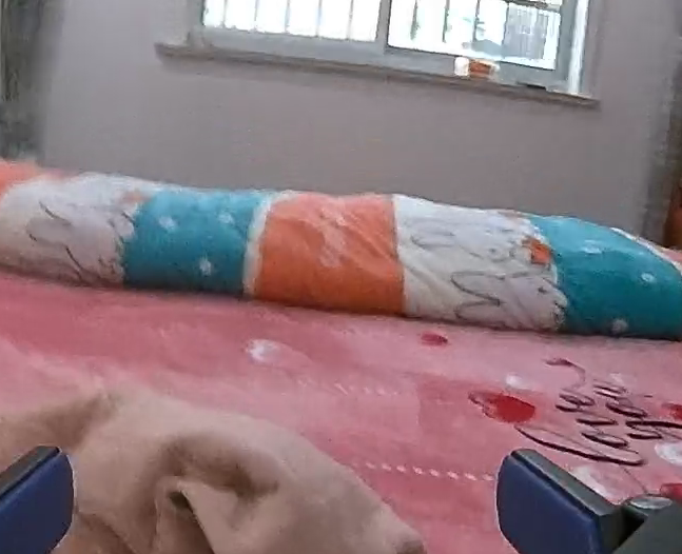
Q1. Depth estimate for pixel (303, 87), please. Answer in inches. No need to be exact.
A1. about 91 inches

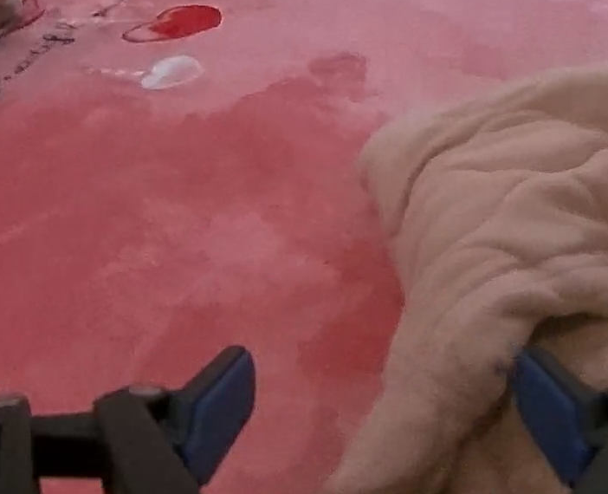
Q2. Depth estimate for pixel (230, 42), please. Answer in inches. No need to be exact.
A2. about 19 inches

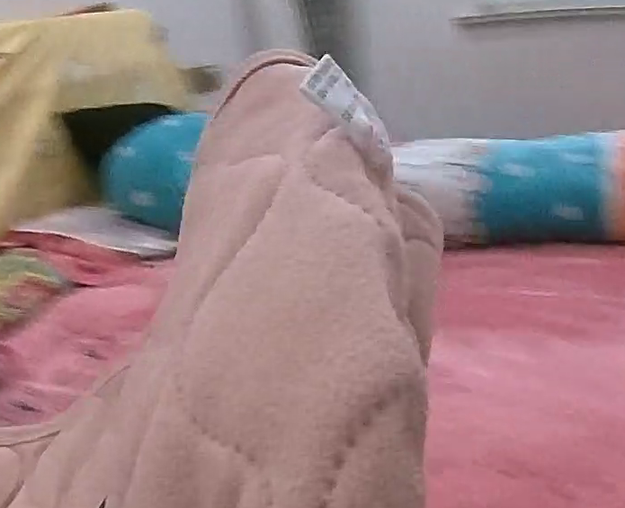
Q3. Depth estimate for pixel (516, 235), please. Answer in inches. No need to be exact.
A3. about 42 inches

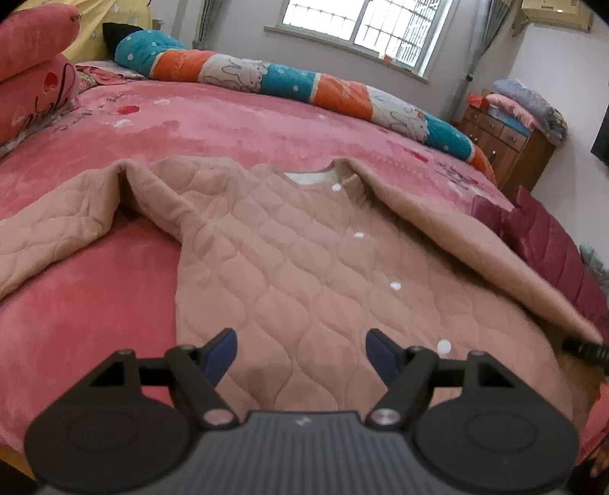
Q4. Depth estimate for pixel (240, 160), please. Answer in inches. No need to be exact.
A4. about 18 inches

